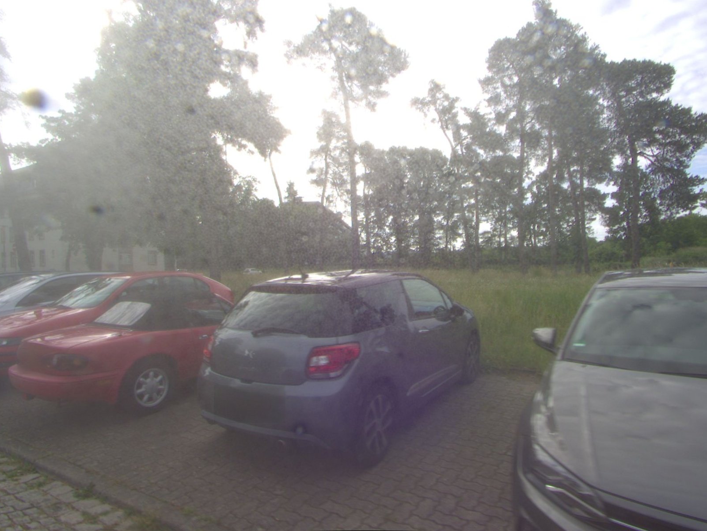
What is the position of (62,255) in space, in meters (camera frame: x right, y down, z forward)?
(-38.07, -1.28, 57.74)

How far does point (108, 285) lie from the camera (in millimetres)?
7163

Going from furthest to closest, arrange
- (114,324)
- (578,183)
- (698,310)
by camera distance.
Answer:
(578,183), (114,324), (698,310)

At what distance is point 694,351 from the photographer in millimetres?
3804

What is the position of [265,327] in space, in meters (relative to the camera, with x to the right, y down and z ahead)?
(-0.68, 0.46, 3.35)

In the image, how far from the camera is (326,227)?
59584 millimetres

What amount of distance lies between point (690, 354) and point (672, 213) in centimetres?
4276

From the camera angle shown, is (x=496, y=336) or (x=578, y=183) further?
(x=578, y=183)

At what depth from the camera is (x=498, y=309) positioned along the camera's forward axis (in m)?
9.20

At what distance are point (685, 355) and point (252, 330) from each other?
384 cm

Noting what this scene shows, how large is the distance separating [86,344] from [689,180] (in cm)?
4596

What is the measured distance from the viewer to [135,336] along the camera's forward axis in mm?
4612

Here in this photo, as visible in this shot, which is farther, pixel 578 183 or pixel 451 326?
pixel 578 183

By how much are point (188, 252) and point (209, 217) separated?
49.7ft

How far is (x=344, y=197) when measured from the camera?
61.1m

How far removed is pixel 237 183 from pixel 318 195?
4584 centimetres

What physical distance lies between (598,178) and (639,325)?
46.5 m

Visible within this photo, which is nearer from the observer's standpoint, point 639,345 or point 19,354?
point 639,345

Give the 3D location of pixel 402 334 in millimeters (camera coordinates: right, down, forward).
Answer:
(438, 590, 3835)

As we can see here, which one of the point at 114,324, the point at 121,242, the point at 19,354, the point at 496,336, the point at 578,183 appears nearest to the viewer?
the point at 19,354

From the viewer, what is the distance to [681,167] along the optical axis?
38.5m

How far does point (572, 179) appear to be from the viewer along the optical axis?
151ft

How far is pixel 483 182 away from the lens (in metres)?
55.1
